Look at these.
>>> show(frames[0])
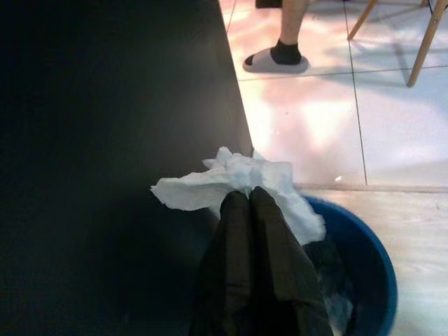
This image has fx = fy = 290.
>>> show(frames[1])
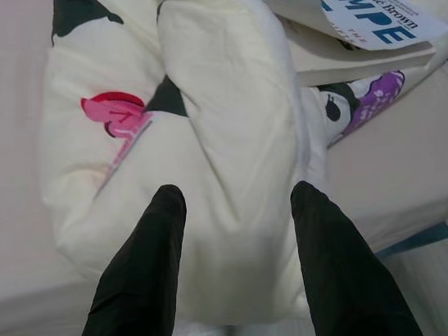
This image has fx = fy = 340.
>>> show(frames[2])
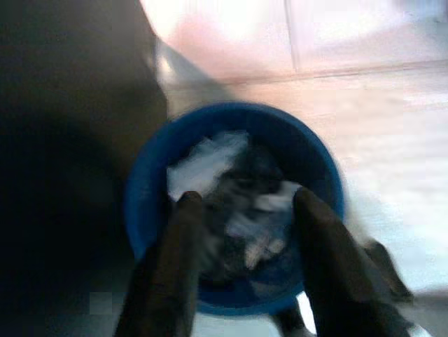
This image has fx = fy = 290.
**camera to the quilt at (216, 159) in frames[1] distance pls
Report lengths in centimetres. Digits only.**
23.0

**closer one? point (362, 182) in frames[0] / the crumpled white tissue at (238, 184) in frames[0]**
crumpled white tissue at (238, 184) in frames[0]

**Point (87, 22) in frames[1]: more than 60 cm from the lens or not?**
no

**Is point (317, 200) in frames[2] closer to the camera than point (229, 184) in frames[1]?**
yes

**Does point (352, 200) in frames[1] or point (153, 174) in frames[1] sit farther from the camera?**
point (352, 200) in frames[1]

